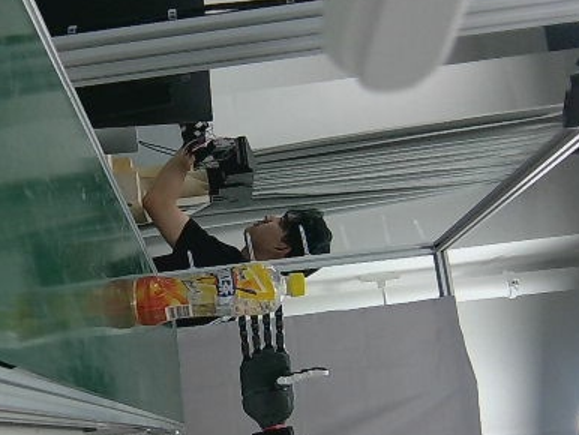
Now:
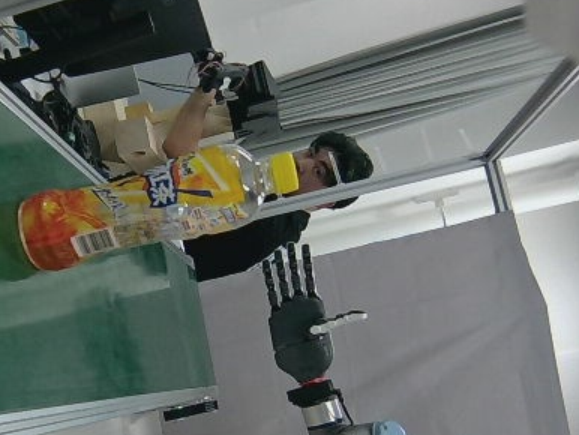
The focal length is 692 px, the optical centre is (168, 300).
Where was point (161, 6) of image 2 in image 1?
[179, 82]
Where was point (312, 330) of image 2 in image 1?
[279, 381]
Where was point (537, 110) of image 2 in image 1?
[485, 213]
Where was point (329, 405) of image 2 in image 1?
out of view
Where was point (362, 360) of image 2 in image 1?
[313, 416]
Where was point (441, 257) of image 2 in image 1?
[391, 330]
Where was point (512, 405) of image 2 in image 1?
out of view
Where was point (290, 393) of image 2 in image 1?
out of view
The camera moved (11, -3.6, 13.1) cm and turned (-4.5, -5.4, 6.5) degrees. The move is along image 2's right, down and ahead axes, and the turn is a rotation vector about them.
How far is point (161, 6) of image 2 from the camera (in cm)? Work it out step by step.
Match in image 1: (179, 82)
Lens distortion: small
Without the rotation = (179, 82) rotated by (4.5, 5.4, -6.5) degrees = (217, 16)
Parallax in x = 217 − 161 = 56 px
Pixels from centre = 217 − 168 = 49 px
Depth = (focal length × move right − pixels from centre × move ahead) ÷ parallax = (692 × 11 − 49 × 13.1) ÷ 56 = (7612 − 641.9) ÷ 56 = 6970.1 ÷ 56 = 124.5 cm
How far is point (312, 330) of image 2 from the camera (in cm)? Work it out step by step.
Match in image 1: (279, 381)
Lens distortion: small
Without the rotation = (279, 381) rotated by (4.5, 5.4, -6.5) degrees = (352, 310)
Parallax in x = 352 − 312 = 40 px
Pixels from centre = 352 − 168 = 184 px
Depth = (focal length × move right − pixels from centre × move ahead) ÷ parallax = (692 × 11 − 184 × 13.1) ÷ 40 = (7612 − 2410.4) ÷ 40 = 5201.6 ÷ 40 = 130.0 cm
